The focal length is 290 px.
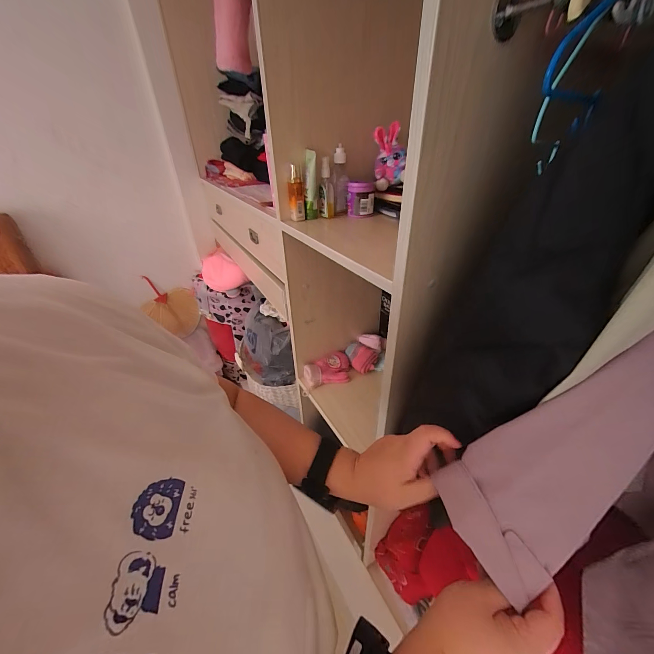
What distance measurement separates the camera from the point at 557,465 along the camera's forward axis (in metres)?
0.261

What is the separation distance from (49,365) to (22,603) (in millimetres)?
108

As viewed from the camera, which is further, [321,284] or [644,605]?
[321,284]

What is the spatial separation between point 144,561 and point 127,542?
1.5cm

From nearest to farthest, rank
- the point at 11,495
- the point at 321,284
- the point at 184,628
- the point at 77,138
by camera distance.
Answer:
1. the point at 11,495
2. the point at 184,628
3. the point at 321,284
4. the point at 77,138

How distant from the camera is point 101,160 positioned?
107.3 cm

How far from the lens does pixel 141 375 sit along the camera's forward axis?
0.687 feet

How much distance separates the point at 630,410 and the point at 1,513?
0.417m

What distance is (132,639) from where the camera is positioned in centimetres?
14.2

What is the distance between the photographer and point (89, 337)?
0.194 meters

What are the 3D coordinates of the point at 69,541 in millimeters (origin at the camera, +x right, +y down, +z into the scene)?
(-125, 104, 143)

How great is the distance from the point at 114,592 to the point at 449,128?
0.462 meters

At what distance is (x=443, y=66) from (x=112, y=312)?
37.3cm

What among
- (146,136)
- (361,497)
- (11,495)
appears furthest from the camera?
(146,136)

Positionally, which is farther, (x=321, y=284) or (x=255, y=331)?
(x=255, y=331)

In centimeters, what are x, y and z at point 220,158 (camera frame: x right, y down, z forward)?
(-48.1, -75.8, 133.0)

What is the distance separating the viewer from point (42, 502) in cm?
13.9

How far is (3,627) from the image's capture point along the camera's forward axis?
116 millimetres

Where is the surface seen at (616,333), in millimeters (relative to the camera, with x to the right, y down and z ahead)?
(227, 5, 231)

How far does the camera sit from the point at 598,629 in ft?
1.311

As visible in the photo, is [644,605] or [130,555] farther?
[644,605]

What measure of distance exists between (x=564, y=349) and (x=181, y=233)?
1.659 meters

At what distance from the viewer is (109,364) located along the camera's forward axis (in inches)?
7.68
